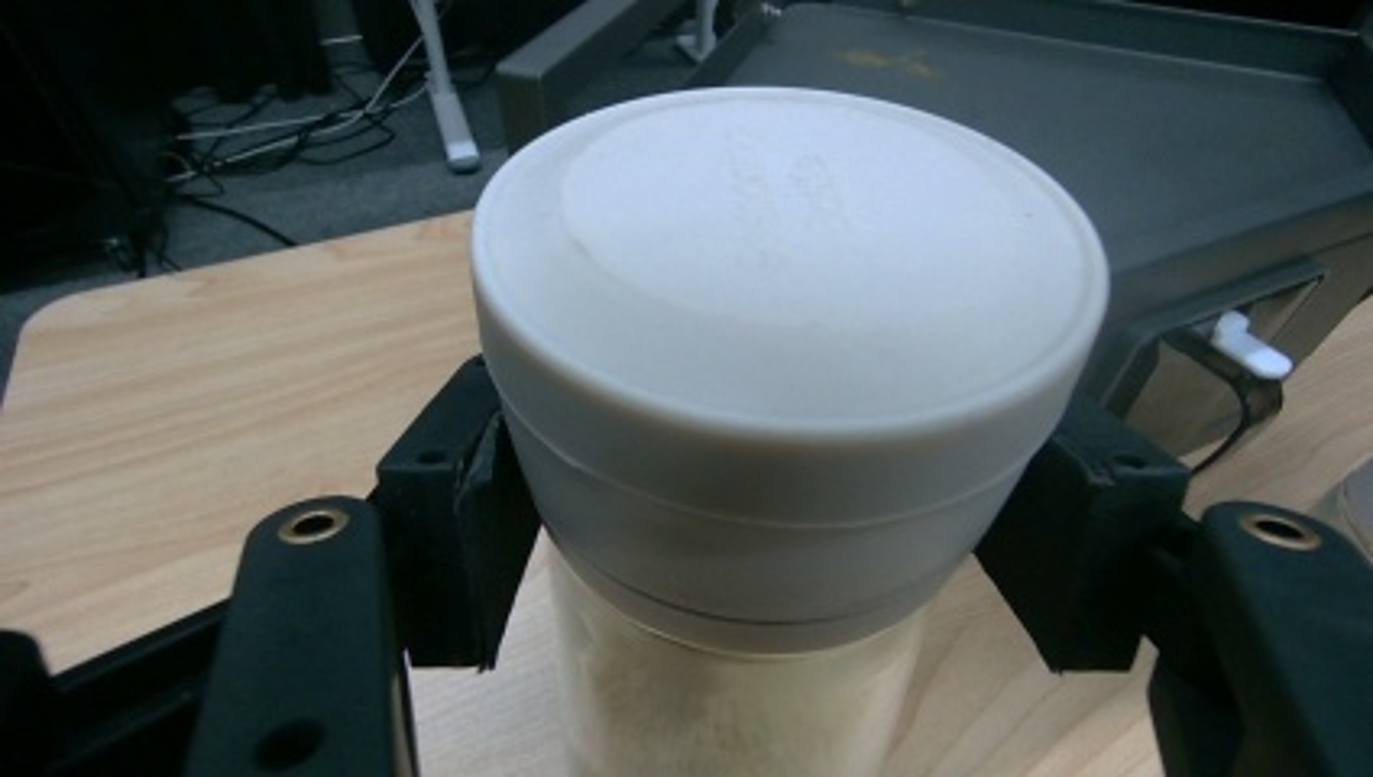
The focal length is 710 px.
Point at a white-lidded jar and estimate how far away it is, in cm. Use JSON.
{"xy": [788, 273], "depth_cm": 6.6}
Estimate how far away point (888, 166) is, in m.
0.079
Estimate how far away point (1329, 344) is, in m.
0.333
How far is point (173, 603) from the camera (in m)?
0.226
